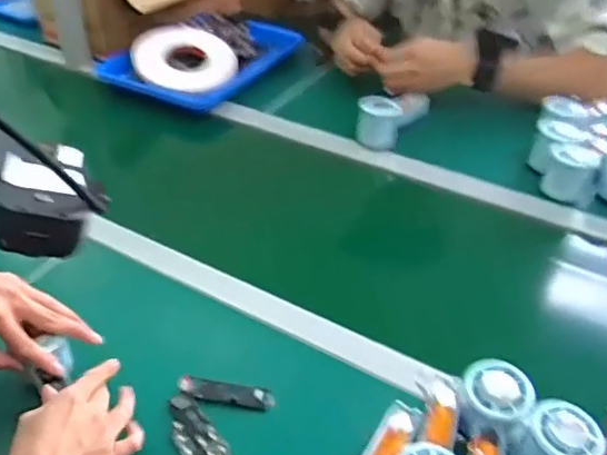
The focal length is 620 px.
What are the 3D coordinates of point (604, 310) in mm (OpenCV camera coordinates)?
(489, 137, 1042)

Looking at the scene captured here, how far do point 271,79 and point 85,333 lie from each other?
0.724m

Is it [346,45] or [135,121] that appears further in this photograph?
[135,121]

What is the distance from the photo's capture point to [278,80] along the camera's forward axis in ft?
3.915

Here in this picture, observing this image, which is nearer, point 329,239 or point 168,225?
point 329,239

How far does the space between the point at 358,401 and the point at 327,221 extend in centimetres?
52.6

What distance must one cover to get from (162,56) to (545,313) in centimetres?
80.4

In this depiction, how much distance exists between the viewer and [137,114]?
4.140 ft

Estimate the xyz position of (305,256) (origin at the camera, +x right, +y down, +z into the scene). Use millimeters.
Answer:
(2, 56, 1190)

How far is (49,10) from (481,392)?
1.026 meters

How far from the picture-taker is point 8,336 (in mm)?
552

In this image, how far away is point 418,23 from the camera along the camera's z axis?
1284 millimetres

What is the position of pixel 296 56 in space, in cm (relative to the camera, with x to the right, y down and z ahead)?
(-1.5, -32.3, 120.3)

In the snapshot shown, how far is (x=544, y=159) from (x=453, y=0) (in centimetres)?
43.2

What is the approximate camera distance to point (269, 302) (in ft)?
2.340

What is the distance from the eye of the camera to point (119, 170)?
4.637ft

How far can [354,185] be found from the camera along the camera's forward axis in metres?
1.068

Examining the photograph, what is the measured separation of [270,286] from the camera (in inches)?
49.08

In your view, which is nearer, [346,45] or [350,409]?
[350,409]

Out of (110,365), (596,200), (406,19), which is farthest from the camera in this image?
(406,19)

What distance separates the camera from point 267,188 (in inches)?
45.17

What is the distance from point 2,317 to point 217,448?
22.7 cm

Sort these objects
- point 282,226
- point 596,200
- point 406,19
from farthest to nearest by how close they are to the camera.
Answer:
point 406,19, point 282,226, point 596,200
